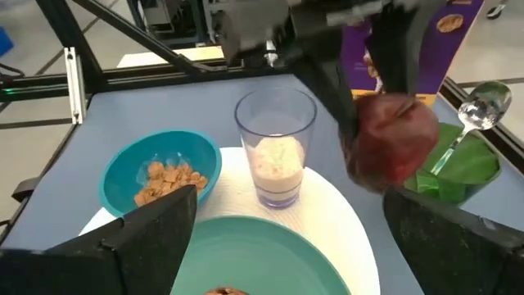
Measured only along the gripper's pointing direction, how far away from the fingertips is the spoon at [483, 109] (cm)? 16.2 centimeters
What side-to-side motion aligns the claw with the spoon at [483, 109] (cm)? right 20.8 centimeters
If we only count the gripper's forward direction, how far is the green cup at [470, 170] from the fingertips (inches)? 6.2 inches
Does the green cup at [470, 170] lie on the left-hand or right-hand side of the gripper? right
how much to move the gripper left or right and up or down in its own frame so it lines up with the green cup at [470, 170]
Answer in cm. right 21.0 centimeters and down 6.5 centimeters
